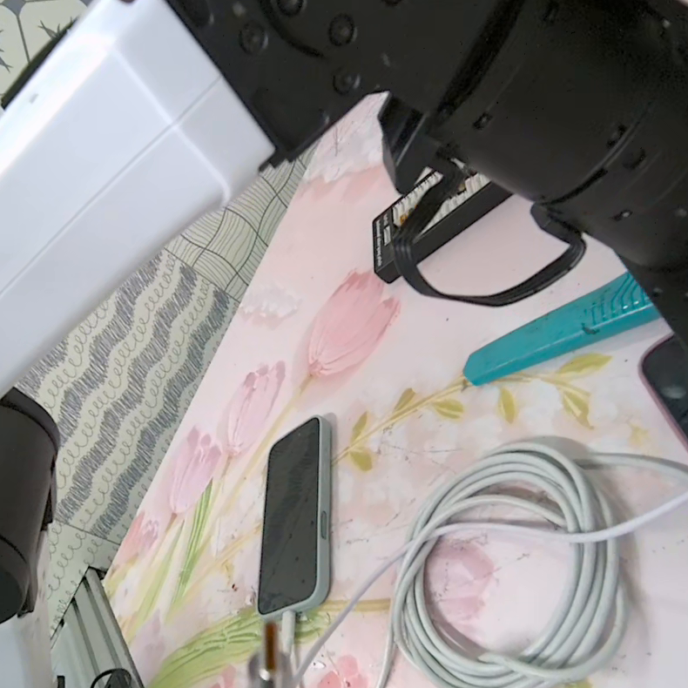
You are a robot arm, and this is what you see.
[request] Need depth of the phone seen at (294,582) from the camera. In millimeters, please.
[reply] 430 mm, roughly.
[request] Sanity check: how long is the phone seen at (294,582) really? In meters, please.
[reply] 0.145 m end to end.
